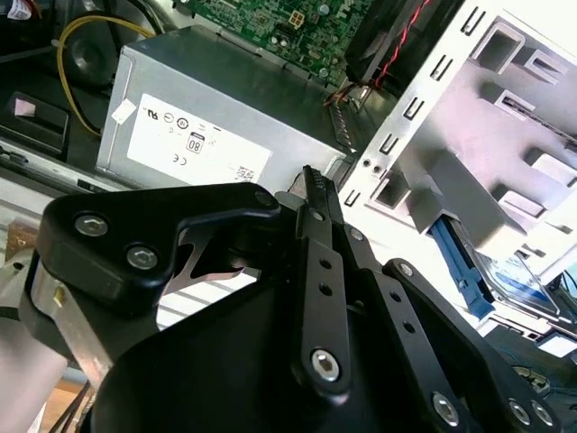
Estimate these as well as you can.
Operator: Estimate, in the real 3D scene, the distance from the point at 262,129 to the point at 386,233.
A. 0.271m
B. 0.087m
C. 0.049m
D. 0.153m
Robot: A
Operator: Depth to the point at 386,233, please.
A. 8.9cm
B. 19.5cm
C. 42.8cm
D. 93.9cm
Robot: C
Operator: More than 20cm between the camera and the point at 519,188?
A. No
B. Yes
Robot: B
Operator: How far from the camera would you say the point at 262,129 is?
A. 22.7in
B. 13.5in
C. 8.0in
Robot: C
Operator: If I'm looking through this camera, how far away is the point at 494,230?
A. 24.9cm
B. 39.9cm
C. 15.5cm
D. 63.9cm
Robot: A
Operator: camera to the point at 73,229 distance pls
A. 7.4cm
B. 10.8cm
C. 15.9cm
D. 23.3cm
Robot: A
